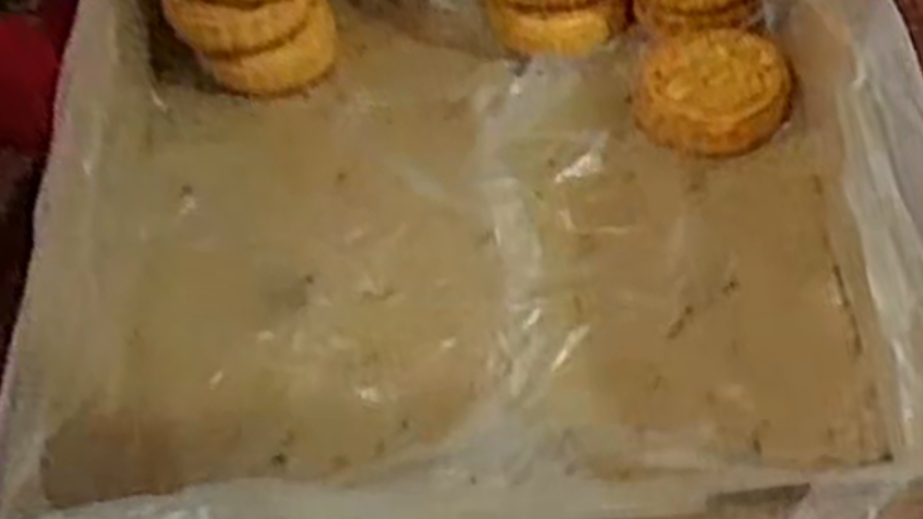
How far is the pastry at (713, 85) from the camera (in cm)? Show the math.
Opposite edges: (632, 92), (795, 92)
Physical span ≈ 7.2 cm
Span in the image = 795 - 632 = 163 px
Focal length ≈ 1350 px
Depth = focal length * physical span / span in the image = 1350 * 7.2 / 163 = 59.6 cm
